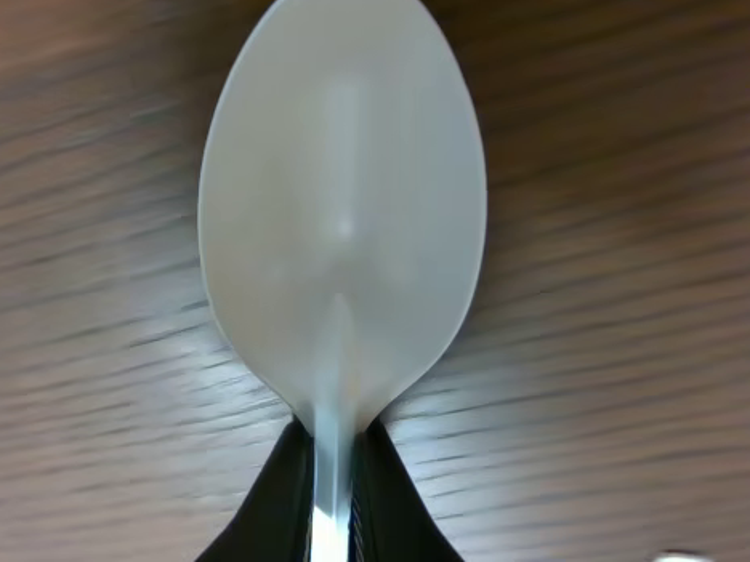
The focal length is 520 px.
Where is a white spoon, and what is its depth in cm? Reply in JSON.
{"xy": [343, 191], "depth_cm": 7.3}
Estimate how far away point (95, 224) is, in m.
0.082
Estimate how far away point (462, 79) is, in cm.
6.7
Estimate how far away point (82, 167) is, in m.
0.078
